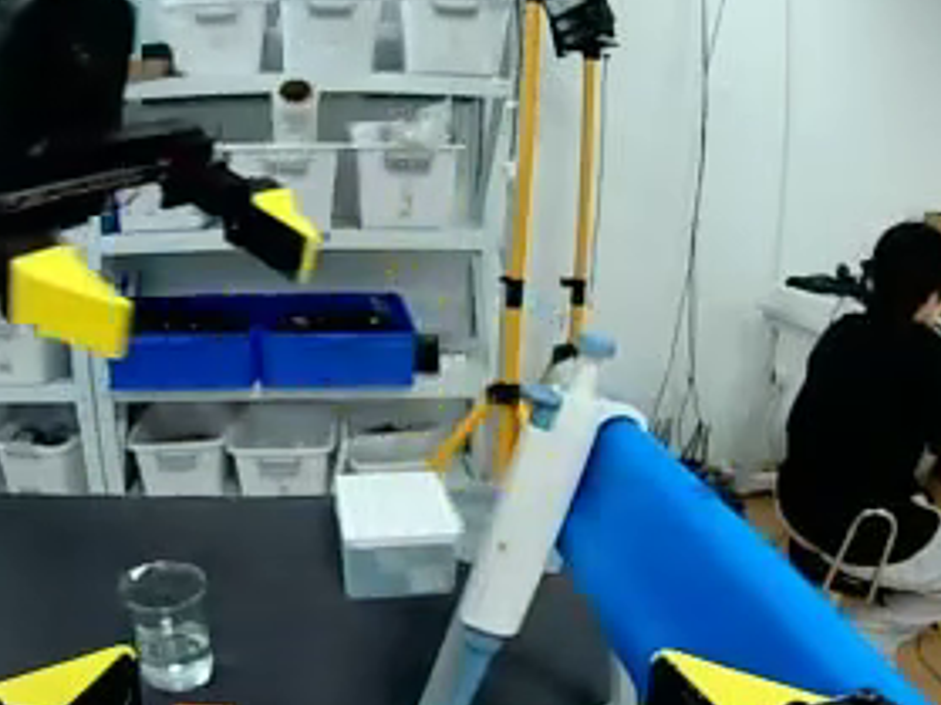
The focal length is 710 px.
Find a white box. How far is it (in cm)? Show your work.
Pixel: (396, 517)
Opposite edges: (343, 537), (461, 532)
Span in the image = √((461 - 343)² + (537 - 532)²) = 118 px
Actual span ≈ 10.3 cm
Distance from the camera = focal length × actual span / span in the image = 710 × 10.3 / 118 = 62.0 cm
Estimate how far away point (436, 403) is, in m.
2.40
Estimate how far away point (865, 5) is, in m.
2.19
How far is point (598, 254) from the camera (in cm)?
243.2
